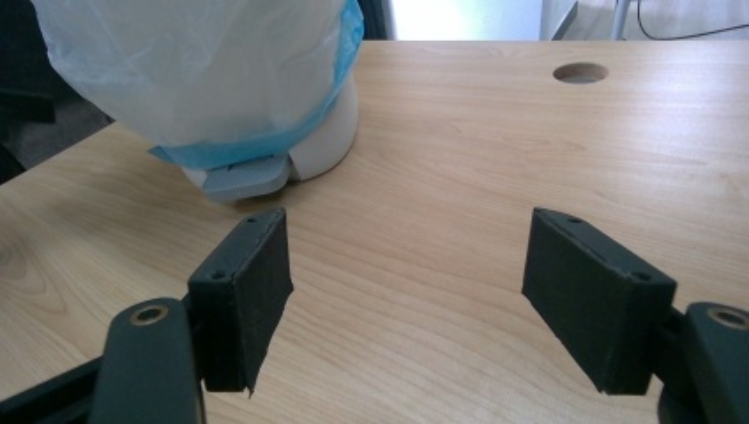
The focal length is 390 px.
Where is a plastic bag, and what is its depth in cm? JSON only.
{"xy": [216, 75], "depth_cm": 23.3}
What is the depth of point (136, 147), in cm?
45.2
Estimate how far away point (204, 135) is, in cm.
27.5
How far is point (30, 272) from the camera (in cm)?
30.8
